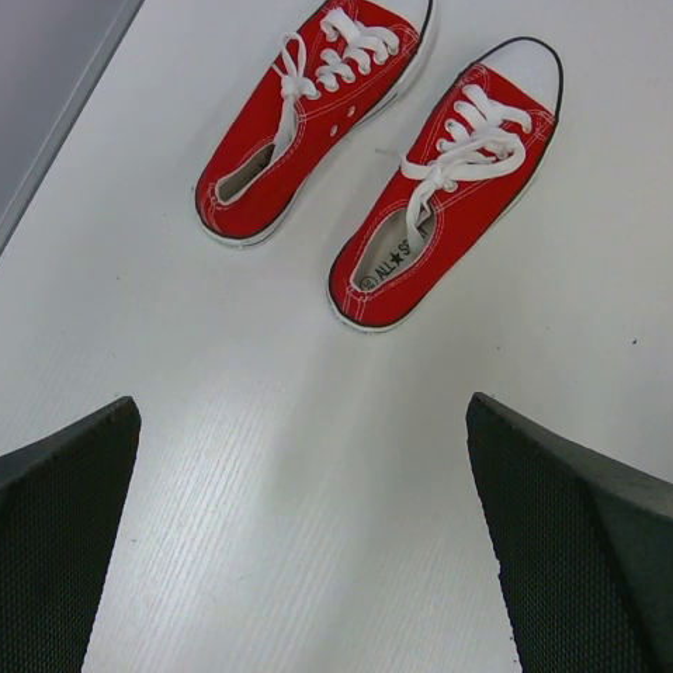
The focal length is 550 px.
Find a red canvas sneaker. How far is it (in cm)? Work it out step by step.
Pixel: (357, 54)
Endpoints: (270, 68), (342, 135)
Span in the image = sqrt((342 - 270)^2 + (135 - 68)^2) = 98 px
Physical span ≈ 6.9 cm
Distance = focal length * physical span / span in the image = 550 * 6.9 / 98 = 38.7 cm
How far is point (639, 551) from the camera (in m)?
0.071
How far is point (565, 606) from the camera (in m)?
0.092
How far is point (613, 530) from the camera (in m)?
0.077
